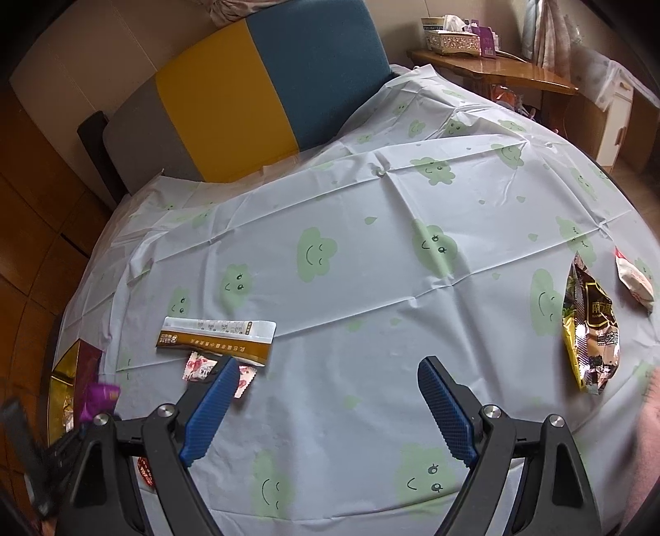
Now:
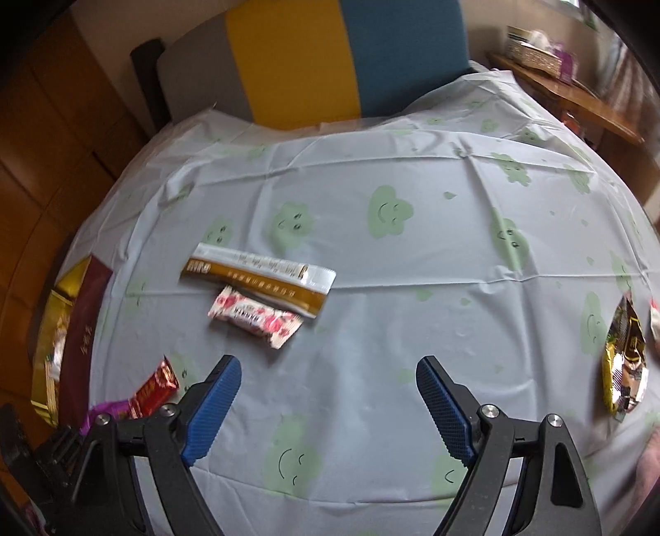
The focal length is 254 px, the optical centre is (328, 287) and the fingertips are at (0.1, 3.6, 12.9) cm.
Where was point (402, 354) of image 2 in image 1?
[342, 383]
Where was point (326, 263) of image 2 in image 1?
[266, 316]
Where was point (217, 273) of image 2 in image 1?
[183, 341]
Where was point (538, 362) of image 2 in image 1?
[484, 359]
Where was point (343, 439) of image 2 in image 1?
[306, 465]
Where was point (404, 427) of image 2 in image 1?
[357, 447]
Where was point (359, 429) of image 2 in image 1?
[318, 455]
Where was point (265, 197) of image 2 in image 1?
[211, 263]
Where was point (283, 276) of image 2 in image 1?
[234, 334]
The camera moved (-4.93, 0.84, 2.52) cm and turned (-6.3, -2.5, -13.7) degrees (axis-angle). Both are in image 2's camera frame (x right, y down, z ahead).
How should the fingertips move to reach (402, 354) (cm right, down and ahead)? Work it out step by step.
Same point in image 1: (342, 383)
Lens distortion: small
With the camera's turn undone = (342, 383) rotated by (6.3, 2.5, 13.7) degrees = (333, 354)
Shift in x = 333 - 402 = -69 px
Pixels from centre = 333 - 328 = 5 px
Depth = (focal length * move right - pixels from centre * move ahead) / shift = (254 * (-4.93) - 5 * 2.52) / (-69) = (-1252.22 - 12.6) / (-69) = -1264.82 / (-69) = 18.3 cm
Right of the camera ~ 5.7 cm
Down from the camera ~ 5.1 cm
Offset = (right, down, depth) - fingertips = (5.7, 5.1, 18.3) - (0.1, 3.6, 12.9) = (5.6, 1.5, 5.4) cm
Would closing now pinch that exact spot? no
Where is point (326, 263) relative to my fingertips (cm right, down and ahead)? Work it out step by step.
Same point in image 1: (266, 316)
Lens distortion: small
With the camera's turn undone = (266, 316) rotated by (6.3, 2.5, 13.7) degrees = (276, 274)
Shift in x = 276 - 326 = -50 px
Pixels from centre = 276 - 328 = -52 px
Depth = (focal length * move right - pixels from centre * move ahead) / shift = (254 * (-4.93) - (-52) * 2.52) / (-50) = (-1252.22 - (-131.04)) / (-50) = -1121.18 / (-50) = 22.4 cm
Right of the camera = (x - centre x) * depth / focal length = (326 - 328) * 22.4 / 254 = -0.2 cm
Down from the camera = (y - centre y) * depth / focal length = (263 - 287) * 22.4 / 254 = -2.1 cm
Offset = (right, down, depth) - fingertips = (-0.2, -2.1, 22.4) - (0.1, 3.6, 12.9) = (-0.3, -5.7, 9.5) cm
Would closing now pinch that exact spot? no
